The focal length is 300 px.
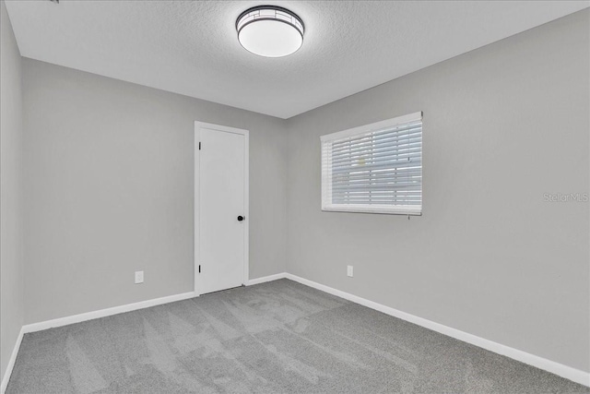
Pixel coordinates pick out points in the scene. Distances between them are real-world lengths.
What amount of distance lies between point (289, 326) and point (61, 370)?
5.65 feet

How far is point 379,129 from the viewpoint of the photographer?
10.4ft

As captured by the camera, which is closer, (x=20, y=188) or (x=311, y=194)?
(x=20, y=188)

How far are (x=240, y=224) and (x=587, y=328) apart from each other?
3422 mm

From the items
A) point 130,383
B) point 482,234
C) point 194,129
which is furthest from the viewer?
point 194,129

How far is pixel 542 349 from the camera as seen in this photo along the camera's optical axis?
2078 mm

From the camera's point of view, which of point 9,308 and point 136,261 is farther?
point 136,261

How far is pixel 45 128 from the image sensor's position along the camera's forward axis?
270 cm

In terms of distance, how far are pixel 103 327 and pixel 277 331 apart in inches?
63.4

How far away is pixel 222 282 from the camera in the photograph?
384 centimetres

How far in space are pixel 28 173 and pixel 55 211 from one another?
0.39 m

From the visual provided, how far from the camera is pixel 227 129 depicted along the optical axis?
3881 millimetres

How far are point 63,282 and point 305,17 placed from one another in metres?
3.11

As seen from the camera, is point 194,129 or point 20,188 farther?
point 194,129

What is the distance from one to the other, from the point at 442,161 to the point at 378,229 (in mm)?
951

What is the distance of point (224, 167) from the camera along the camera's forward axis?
387 centimetres

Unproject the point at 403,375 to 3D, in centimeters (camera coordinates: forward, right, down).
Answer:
(200, 73, 121)

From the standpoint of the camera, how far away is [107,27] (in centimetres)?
215

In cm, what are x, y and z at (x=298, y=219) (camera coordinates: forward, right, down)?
(430, 5, 32)

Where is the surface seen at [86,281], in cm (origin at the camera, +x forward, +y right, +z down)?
(288, -203, 83)

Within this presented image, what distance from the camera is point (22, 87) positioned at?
2.60m

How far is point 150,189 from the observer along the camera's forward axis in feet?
10.7

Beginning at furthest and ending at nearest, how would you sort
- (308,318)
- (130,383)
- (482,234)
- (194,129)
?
(194,129) → (308,318) → (482,234) → (130,383)
